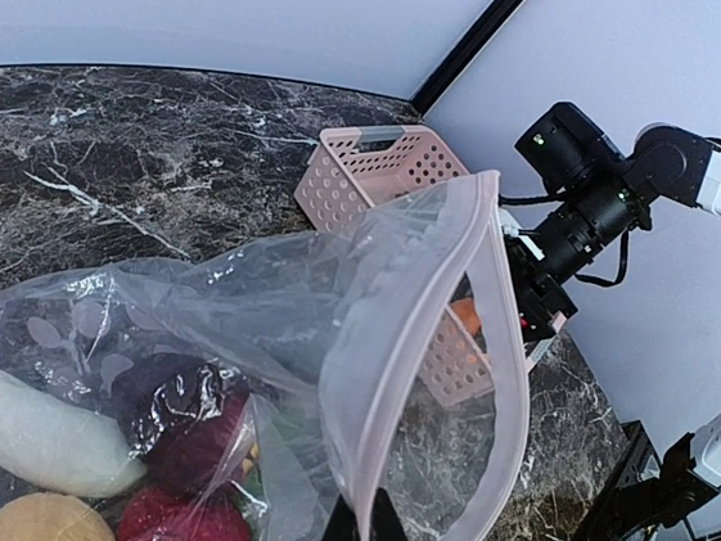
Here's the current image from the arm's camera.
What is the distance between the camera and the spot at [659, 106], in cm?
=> about 54.2 centimeters
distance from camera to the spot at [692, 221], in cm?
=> about 53.7 centimeters
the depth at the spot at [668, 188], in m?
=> about 0.290 meters
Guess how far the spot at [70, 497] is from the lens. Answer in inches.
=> about 7.1 inches
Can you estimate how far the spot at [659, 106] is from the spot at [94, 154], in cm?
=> about 75.2 centimeters
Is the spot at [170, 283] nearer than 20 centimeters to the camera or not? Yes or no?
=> no
